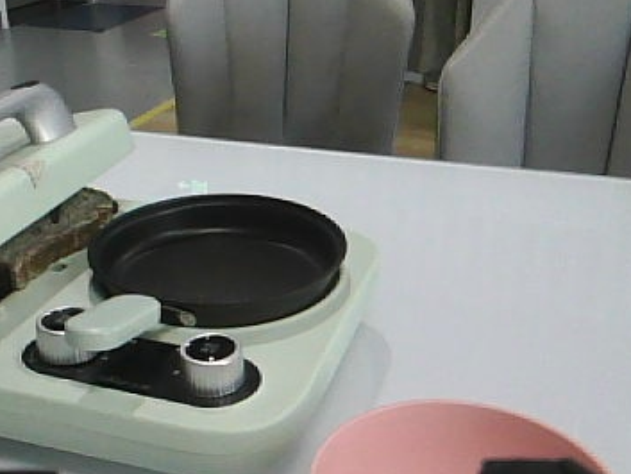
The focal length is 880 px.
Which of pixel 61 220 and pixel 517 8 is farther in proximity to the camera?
pixel 517 8

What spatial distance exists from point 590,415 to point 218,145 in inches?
22.42

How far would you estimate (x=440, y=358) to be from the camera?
22.98 inches

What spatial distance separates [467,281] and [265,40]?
4.114ft

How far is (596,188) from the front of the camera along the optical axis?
876 mm

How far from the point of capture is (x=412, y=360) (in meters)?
0.580

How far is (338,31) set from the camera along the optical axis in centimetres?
180.7

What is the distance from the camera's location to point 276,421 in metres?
0.418

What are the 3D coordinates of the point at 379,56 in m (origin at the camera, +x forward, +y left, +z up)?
(1.745, -0.123, 0.348)

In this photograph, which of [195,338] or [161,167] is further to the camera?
[161,167]

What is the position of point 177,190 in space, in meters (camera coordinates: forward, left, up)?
(0.860, 0.135, 0.046)

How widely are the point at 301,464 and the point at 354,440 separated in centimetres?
7.7

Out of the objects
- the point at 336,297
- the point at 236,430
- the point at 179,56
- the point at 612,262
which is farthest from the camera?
the point at 179,56

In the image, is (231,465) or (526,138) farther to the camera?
(526,138)

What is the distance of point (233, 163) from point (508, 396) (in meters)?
0.471

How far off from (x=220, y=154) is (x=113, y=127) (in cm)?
35.7

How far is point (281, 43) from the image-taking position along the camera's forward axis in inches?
73.01

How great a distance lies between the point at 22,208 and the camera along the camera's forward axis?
0.500 meters

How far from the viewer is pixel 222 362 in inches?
16.82

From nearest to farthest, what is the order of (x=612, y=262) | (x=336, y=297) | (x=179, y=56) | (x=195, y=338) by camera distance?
(x=195, y=338), (x=336, y=297), (x=612, y=262), (x=179, y=56)

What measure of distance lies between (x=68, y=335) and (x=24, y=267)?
0.144 m

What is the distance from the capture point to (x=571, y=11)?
131.7cm

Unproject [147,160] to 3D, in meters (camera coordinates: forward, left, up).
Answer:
(0.942, 0.181, 0.083)
